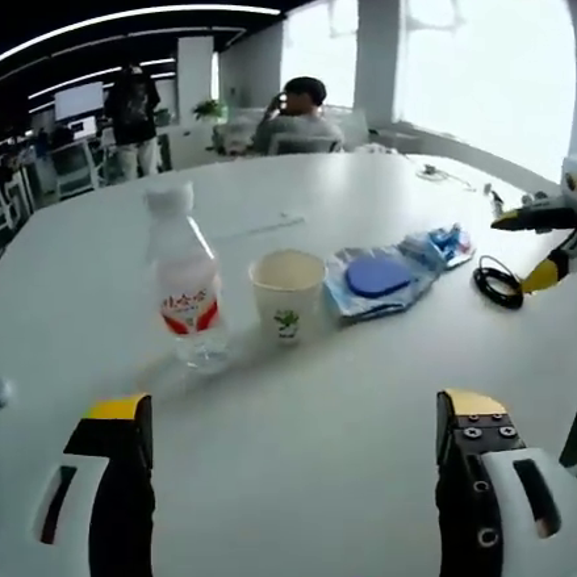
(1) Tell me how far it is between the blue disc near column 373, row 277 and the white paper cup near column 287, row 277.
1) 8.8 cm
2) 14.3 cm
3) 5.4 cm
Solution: 2
